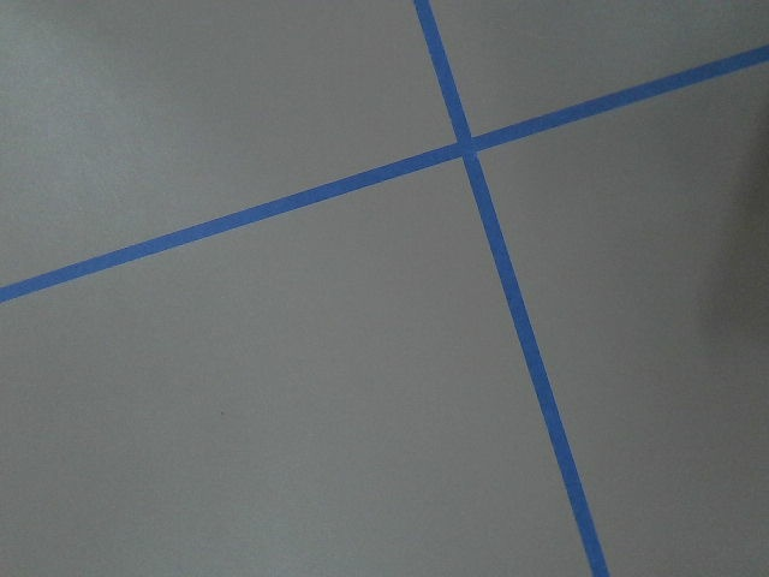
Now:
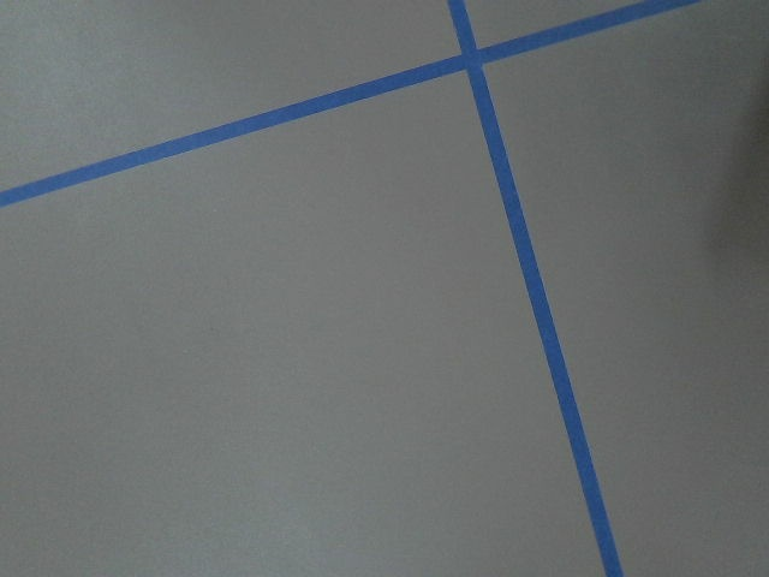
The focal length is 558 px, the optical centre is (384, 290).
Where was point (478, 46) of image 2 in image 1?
[473, 134]
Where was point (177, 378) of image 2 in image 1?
[189, 461]
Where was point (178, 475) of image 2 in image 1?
[192, 557]
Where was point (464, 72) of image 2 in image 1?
[460, 159]
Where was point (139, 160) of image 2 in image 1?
[149, 250]
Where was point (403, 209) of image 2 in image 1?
[405, 293]
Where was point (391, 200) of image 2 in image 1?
[393, 284]
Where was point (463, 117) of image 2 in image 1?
[460, 202]
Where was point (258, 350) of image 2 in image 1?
[268, 433]
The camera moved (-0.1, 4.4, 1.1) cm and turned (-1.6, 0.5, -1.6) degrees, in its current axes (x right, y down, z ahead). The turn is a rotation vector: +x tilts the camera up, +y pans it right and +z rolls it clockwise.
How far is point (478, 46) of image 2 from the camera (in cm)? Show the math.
Match in image 1: (473, 134)
Lens distortion: small
Without the rotation = (473, 134) rotated by (1.6, -0.5, 1.6) degrees = (473, 120)
Parallax in y = 120 - 46 = 74 px
Pixels from centre = 120 - 290 = -170 px
Depth = (focal length * move down - pixels from centre * move ahead) / parallax = (558 * 4.4 - (-170) * 1.1) / 74 = (2455.2 - (-187)) / 74 = 2642.2 / 74 = 35.7 cm
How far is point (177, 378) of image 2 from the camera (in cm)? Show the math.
Match in image 1: (189, 461)
Lens distortion: small
Without the rotation = (189, 461) rotated by (1.6, -0.5, 1.6) degrees = (181, 439)
Parallax in y = 439 - 378 = 61 px
Pixels from centre = 439 - 290 = 149 px
Depth = (focal length * move down - pixels from centre * move ahead) / parallax = (558 * 4.4 - 149 * 1.1) / 61 = (2455.2 - 163.9) / 61 = 2291.3 / 61 = 37.6 cm
